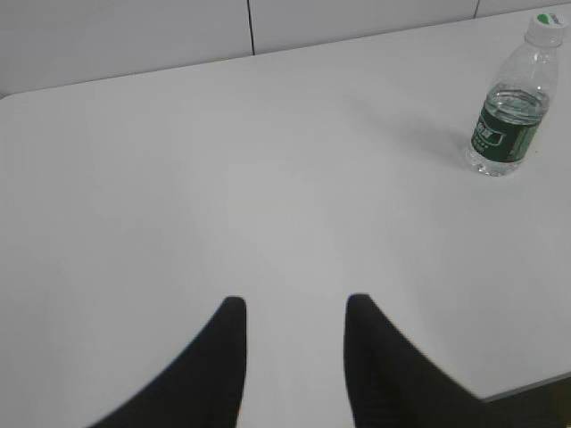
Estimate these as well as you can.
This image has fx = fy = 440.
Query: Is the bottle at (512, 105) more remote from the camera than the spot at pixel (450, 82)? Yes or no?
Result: no
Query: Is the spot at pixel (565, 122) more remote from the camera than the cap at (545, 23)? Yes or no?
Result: yes
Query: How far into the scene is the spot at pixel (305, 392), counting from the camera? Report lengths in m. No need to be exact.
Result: 0.35 m
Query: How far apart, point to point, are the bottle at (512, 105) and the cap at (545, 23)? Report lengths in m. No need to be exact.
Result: 0.08 m
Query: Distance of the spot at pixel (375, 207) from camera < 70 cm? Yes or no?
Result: yes
